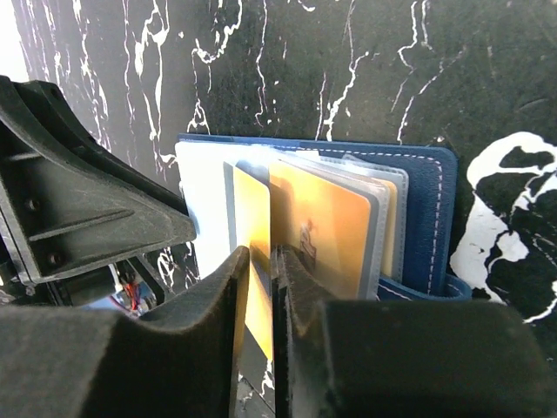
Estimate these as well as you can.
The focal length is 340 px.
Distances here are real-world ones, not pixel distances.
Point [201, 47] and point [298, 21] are 6.5 centimeters apart.
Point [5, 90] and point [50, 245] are 7.6 centimeters apart.
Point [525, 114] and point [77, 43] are 33.4 centimeters apart.
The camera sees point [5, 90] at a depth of 15.5 centimeters.
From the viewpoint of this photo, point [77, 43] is 29.0 centimeters away.
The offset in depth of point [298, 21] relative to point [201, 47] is -4.5 centimeters.
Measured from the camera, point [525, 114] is 8.3 centimeters away.
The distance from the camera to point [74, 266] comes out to 17.9 centimeters.
